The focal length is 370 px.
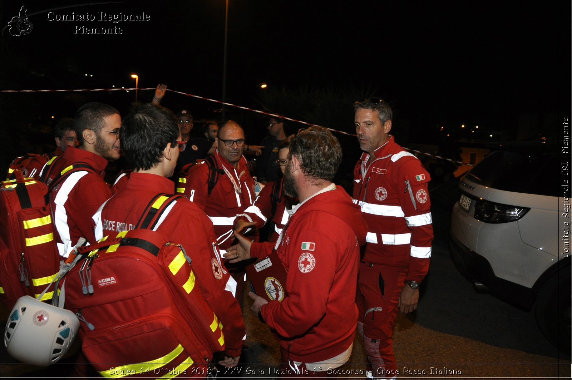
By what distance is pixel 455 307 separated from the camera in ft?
16.6

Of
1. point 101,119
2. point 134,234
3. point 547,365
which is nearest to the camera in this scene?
point 134,234

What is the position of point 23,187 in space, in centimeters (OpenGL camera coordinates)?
(-167, 1, -237)

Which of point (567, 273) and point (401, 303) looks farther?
point (567, 273)

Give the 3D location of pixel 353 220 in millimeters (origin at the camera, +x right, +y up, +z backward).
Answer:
(381, -175, -2115)

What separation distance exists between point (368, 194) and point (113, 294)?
8.08 feet

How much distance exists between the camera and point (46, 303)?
170 cm

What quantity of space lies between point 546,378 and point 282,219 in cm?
297

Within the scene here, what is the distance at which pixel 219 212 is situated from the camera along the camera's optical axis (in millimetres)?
4023

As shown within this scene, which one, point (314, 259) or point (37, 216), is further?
point (37, 216)

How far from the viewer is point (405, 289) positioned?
3.17 metres

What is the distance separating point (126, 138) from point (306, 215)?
1.05 m

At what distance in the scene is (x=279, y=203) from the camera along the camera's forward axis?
3.61 meters

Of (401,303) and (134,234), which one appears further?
(401,303)

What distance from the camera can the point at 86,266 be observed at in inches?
59.1

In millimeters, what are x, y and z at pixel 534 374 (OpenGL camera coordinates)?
(2436, -1805, -3641)

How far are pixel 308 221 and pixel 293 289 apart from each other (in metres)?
0.36

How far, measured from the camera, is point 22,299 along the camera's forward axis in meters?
1.57

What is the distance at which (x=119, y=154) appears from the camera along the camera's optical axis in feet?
10.0

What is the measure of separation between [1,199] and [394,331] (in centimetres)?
407

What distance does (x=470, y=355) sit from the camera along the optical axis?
3926 mm

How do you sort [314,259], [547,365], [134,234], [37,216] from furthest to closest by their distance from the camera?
[547,365]
[37,216]
[314,259]
[134,234]

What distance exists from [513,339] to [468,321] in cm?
51
